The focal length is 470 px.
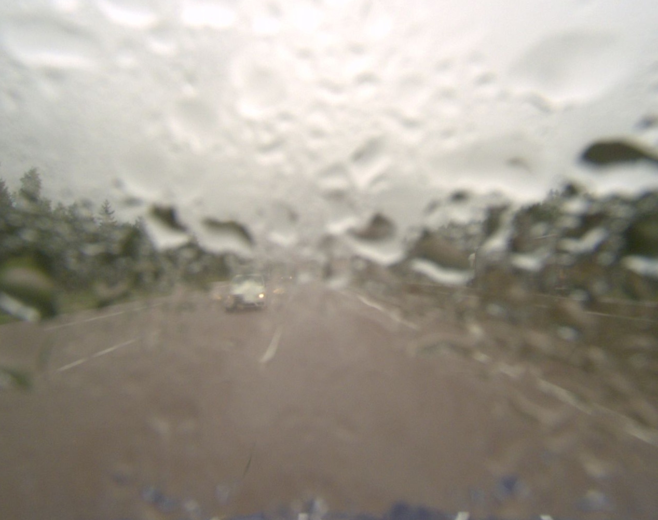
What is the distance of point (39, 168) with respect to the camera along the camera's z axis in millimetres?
45981

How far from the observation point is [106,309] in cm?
2393

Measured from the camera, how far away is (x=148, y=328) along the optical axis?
14503mm

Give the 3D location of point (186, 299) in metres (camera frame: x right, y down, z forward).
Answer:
(-9.65, 2.69, 30.78)

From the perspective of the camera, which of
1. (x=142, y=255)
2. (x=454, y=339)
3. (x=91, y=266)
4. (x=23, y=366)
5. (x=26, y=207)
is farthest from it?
(x=142, y=255)

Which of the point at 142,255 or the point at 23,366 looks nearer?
the point at 23,366

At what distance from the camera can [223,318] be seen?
17.3 metres

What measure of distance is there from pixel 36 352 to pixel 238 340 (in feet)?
15.2

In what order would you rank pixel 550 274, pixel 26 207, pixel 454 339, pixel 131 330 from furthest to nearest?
pixel 26 207
pixel 550 274
pixel 131 330
pixel 454 339

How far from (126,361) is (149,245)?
70.2 meters

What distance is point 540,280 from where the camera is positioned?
1262 inches

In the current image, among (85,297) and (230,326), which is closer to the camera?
(230,326)

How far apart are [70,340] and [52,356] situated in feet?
8.68

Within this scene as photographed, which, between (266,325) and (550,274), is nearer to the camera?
(266,325)

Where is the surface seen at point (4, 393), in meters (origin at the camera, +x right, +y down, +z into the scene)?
(-4.89, 1.99, 6.71)

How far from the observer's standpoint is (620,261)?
2829 centimetres

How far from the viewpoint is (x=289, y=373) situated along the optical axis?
764cm

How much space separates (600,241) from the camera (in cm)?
2822

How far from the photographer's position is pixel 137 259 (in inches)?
2624

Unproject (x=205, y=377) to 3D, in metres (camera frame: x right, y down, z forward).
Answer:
(-2.06, 1.92, 7.51)

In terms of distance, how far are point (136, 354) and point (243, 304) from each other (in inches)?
380

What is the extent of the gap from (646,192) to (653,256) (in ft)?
97.6

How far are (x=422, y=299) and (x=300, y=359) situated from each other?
8502 mm
